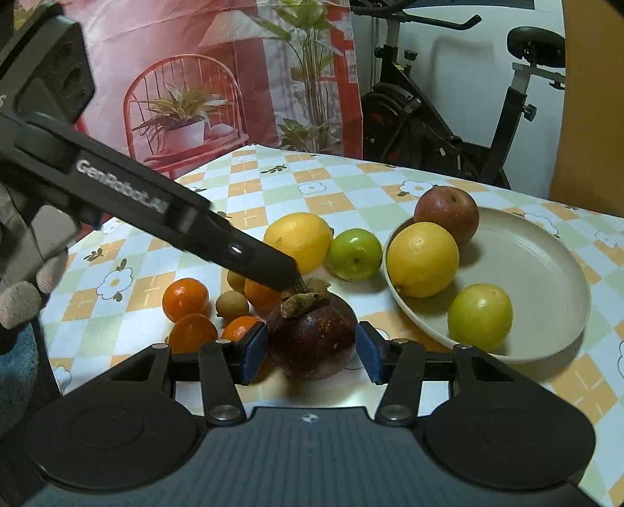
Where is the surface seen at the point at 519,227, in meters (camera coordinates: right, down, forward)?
(0.224, -0.033, 0.253)

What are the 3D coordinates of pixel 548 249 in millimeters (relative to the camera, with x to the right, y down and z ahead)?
(240, -9, 221)

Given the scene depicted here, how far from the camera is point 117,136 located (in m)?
0.72

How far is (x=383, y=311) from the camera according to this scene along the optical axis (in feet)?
0.72

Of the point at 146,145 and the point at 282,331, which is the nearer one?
the point at 282,331

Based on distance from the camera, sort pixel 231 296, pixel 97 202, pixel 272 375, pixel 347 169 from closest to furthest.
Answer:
pixel 97 202, pixel 272 375, pixel 231 296, pixel 347 169

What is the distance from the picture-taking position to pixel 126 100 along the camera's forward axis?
67.2cm

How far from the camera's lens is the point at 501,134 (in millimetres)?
711

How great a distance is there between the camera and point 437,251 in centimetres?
19.0

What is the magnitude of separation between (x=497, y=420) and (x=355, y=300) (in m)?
0.19

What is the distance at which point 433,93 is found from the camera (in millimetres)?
1127

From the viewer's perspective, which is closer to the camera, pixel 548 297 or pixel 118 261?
pixel 548 297

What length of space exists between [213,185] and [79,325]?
0.32 metres

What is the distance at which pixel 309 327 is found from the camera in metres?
0.13

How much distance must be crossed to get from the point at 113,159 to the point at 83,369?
0.23 metres

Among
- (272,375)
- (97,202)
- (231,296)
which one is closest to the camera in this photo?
(97,202)

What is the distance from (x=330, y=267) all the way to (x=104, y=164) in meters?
0.22

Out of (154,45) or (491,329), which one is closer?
(491,329)

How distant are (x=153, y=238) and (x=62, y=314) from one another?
167 millimetres

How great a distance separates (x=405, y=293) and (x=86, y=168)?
0.20 metres

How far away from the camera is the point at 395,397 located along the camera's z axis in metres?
0.06

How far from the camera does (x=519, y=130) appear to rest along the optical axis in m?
0.84

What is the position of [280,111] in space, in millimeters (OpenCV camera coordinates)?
(-106, -533, 962)
